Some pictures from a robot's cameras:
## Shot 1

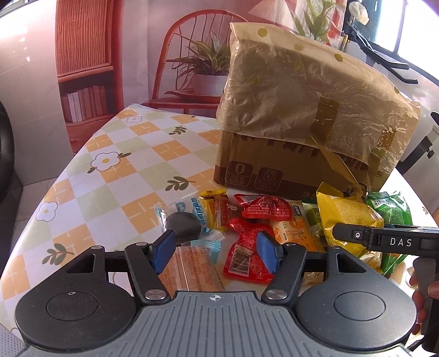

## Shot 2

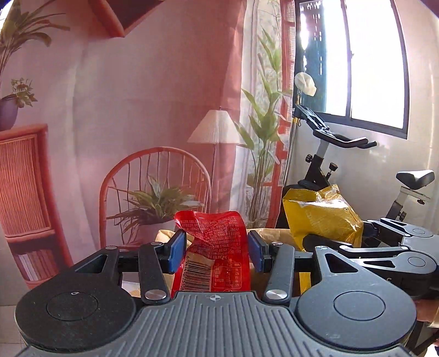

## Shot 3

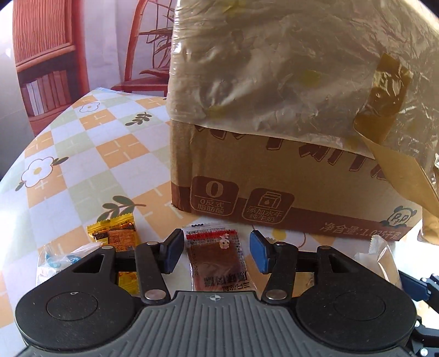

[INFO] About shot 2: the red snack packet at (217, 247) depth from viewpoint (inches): 5.5
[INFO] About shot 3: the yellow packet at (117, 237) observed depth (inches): 5.7
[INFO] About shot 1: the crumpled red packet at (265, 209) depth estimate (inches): 9.9
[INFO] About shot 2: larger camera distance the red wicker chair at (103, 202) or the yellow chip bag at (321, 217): red wicker chair
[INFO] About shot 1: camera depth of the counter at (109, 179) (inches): 11.6
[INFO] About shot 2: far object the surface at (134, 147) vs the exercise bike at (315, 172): exercise bike at (315, 172)
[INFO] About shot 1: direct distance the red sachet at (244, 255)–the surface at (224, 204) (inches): 2.8
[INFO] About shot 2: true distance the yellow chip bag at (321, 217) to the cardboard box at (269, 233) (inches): 7.0
